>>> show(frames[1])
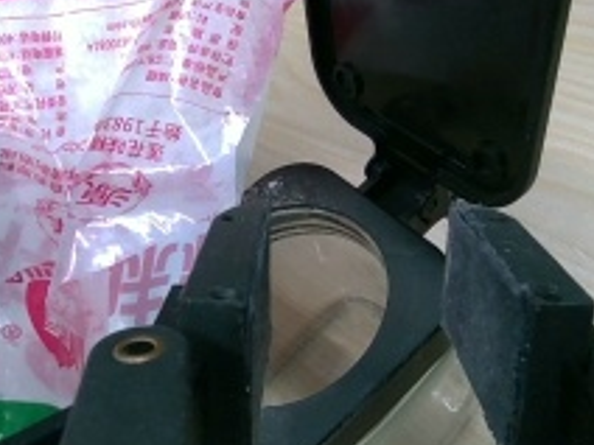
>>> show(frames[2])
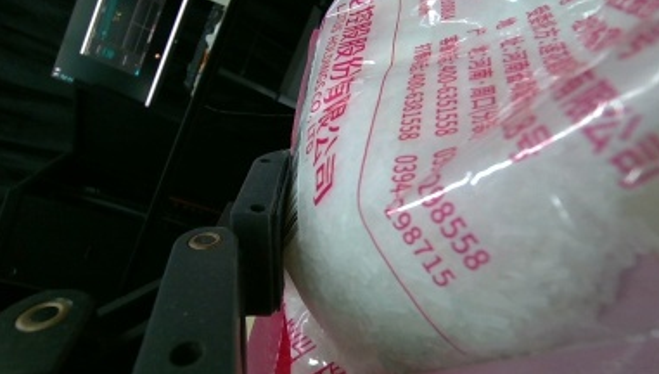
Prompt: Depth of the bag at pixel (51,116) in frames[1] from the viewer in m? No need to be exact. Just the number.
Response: 0.18

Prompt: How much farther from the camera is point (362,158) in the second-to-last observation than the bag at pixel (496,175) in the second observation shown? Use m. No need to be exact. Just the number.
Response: 0.22

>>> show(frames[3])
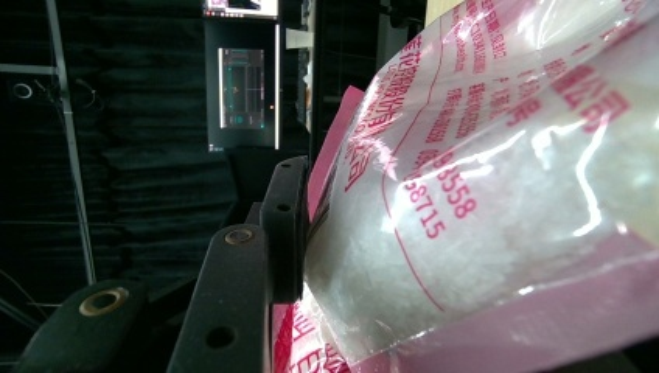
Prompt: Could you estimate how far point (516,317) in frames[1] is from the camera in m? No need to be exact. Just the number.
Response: 0.07

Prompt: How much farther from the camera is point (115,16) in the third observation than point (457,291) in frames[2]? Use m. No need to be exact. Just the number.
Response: 1.95

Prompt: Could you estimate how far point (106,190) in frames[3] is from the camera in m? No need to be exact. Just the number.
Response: 2.28

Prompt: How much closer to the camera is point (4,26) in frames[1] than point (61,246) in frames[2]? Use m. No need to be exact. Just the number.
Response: 1.30

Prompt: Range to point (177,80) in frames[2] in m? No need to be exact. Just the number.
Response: 1.73

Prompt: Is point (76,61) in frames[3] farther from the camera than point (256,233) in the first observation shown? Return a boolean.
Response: True

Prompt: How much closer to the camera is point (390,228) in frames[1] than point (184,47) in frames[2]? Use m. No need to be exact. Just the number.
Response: 1.53

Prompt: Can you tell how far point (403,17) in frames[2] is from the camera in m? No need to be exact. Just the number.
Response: 0.10

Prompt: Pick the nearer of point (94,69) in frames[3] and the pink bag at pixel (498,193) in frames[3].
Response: pink bag at pixel (498,193) in frames[3]

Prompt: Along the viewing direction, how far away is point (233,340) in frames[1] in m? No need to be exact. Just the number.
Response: 0.07

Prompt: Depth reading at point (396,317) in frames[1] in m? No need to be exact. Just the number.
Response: 0.15

